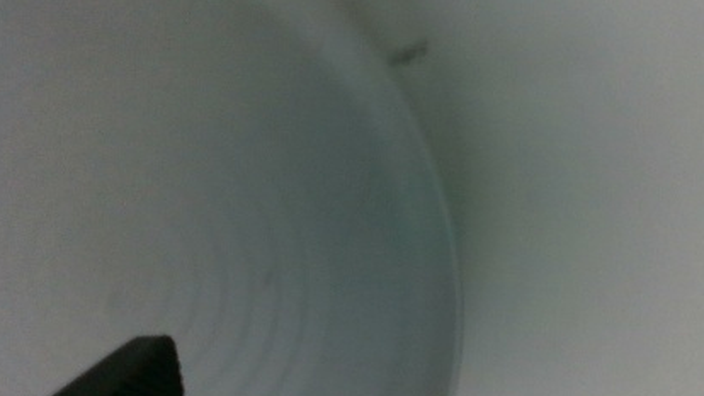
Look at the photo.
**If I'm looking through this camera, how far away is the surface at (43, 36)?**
Around 0.198 m

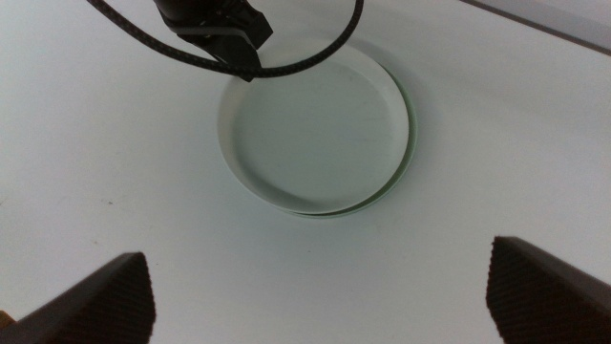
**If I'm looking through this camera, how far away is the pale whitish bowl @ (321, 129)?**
Around 0.443 m

